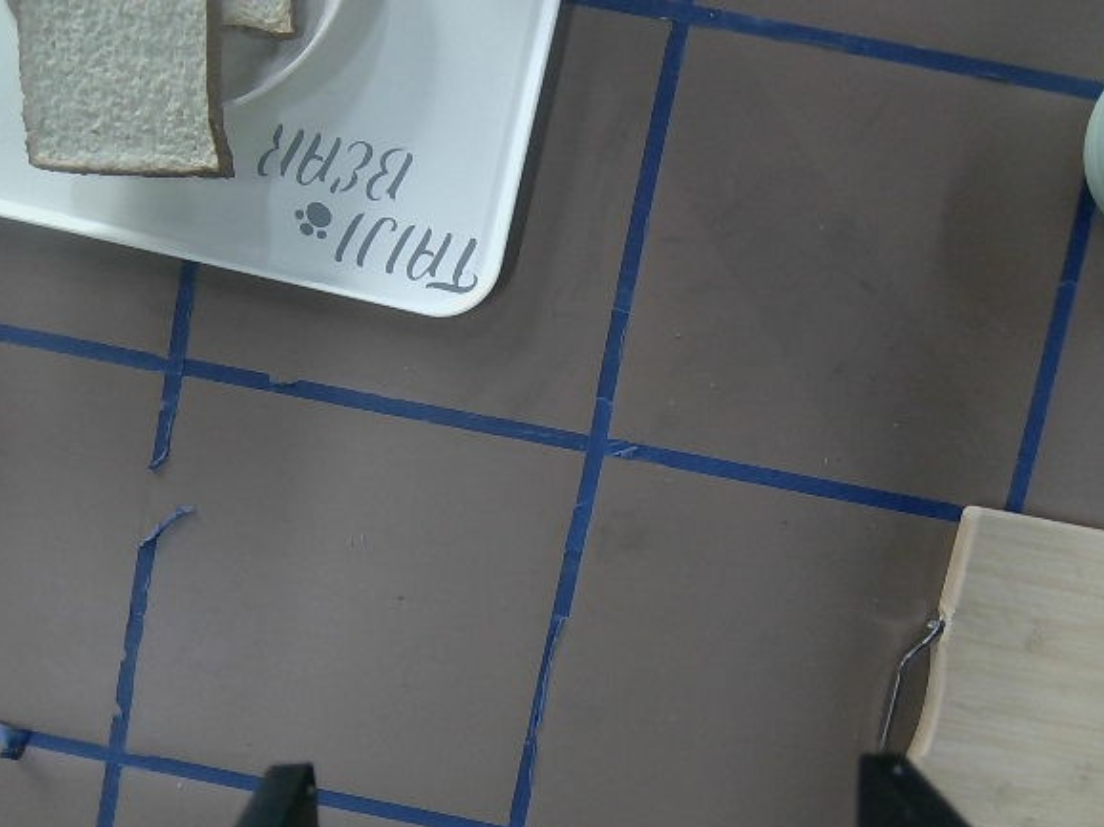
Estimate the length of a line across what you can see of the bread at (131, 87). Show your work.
Physical size ≈ 9.7 cm
Opposite edges: (23, 87), (216, 87)
Size in pixels = 216 − 23 = 193 px
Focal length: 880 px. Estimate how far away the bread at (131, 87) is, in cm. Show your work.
Distance from the camera = focal length × physical size / size in pixels = 880 × 9.7 / 193 = 44.2 cm
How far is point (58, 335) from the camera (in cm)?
50.6
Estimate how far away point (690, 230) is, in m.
0.49
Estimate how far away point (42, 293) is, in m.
0.50
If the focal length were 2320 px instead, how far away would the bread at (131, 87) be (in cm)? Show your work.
Distance from the camera = focal length × physical size / size in pixels = 2320 × 9.7 / 193 = 116.6 cm
